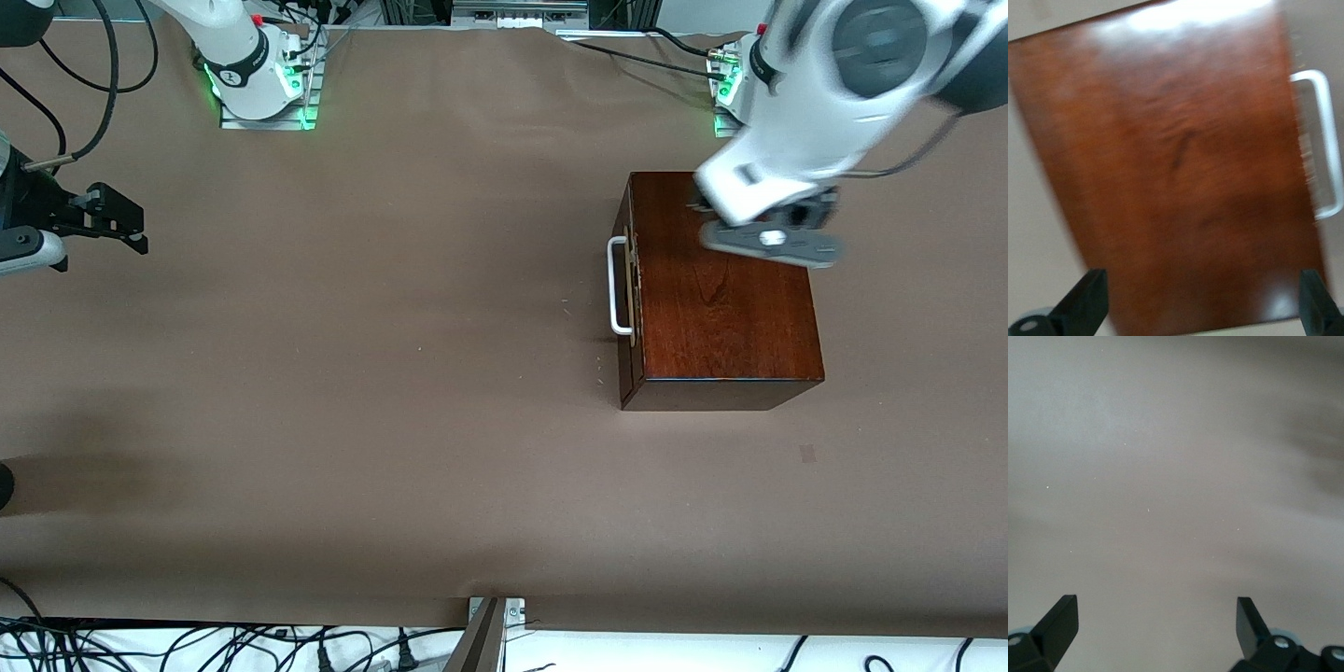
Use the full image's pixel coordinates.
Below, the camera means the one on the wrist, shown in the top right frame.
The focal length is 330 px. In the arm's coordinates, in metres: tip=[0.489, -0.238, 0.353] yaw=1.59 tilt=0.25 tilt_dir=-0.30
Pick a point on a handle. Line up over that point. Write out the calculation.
Handle: pixel (1326, 142)
Spot straight below the gripper: (1225, 171)
Error right in the picture ≈ 0.139 m
Error up in the picture ≈ -0.030 m (as if seen from straight overhead; perspective puts the point's pixel above the landing spot)
Picture right, in the arm's axes = (cos(yaw), sin(yaw)) = (cos(1.59), sin(1.59)) = (-0.019, 1.000)
Picture up, in the arm's axes = (-sin(yaw), cos(yaw)) = (-1.000, -0.019)
Move = error right × picture right + error up × picture up = 0.139 × (-0.019, 1.000) + (-0.030) × (-1.000, -0.019) = (0.027, 0.140) m
New position = tip + move = (0.489, -0.238) + (0.027, 0.140) = (0.516, -0.098) m
Distance to move = √(0.027² + 0.140²) = 0.143 m
Lined up to begin with (within 0.02 m)? 0.143 ≥ 0.02, so no
